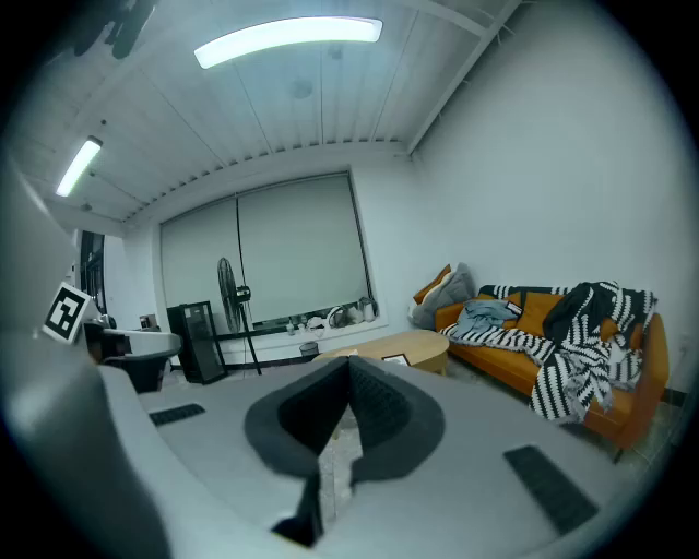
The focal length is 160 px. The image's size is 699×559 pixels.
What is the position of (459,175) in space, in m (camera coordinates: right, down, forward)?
(1.217, -1.133, 1.447)

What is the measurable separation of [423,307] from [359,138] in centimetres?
234.8

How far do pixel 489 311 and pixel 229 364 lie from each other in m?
3.150

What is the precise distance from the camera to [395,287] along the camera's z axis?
2.079 meters

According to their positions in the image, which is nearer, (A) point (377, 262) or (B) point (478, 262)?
(B) point (478, 262)

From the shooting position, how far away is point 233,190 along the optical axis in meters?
1.950

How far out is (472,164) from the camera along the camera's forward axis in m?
1.232

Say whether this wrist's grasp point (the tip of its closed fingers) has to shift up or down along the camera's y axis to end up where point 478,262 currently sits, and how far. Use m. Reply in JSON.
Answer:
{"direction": "up", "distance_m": 0.215}

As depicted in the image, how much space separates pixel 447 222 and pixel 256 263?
8.496 feet

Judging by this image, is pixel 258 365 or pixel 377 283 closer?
pixel 258 365

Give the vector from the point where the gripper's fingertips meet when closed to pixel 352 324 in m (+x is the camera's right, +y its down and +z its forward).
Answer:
(0.048, 0.552, 1.956)

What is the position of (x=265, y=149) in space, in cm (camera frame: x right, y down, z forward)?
(-109.3, -169.5, 170.7)

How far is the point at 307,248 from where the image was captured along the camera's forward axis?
218.8 centimetres

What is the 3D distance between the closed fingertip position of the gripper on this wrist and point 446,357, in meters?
1.098

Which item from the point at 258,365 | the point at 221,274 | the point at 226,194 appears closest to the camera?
the point at 221,274

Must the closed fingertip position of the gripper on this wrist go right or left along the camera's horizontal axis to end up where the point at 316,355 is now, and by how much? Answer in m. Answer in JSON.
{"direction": "left", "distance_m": 0.400}

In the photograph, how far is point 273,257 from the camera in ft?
6.975

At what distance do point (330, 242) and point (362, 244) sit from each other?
1.455 feet

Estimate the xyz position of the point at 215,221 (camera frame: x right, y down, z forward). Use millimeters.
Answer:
(-2002, -851, 2010)

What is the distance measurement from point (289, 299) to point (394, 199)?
1980 mm

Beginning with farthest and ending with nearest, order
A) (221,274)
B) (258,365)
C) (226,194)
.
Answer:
(226,194)
(258,365)
(221,274)

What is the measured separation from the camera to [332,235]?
7.332ft

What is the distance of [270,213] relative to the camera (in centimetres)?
211.3

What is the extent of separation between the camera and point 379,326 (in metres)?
2.058

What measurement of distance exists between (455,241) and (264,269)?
8.204 ft

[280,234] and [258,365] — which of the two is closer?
[258,365]

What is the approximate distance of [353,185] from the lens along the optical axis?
211.3 centimetres
